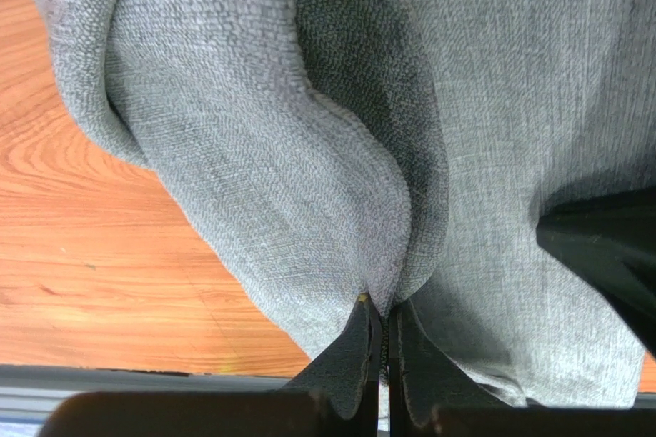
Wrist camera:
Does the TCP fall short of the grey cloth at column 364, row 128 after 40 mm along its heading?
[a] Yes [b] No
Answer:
b
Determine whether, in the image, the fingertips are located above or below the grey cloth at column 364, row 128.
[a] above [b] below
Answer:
b
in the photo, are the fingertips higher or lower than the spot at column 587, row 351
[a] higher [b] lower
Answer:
a
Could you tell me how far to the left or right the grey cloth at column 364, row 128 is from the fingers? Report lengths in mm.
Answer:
left: 6 mm
